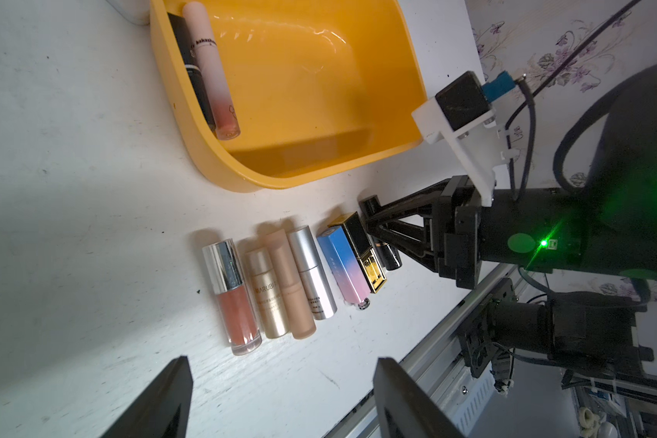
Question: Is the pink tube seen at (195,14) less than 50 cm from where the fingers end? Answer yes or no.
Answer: yes

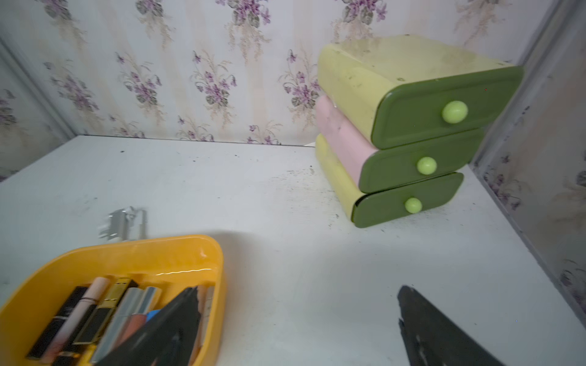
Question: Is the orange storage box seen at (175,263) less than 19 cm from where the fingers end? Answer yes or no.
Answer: no

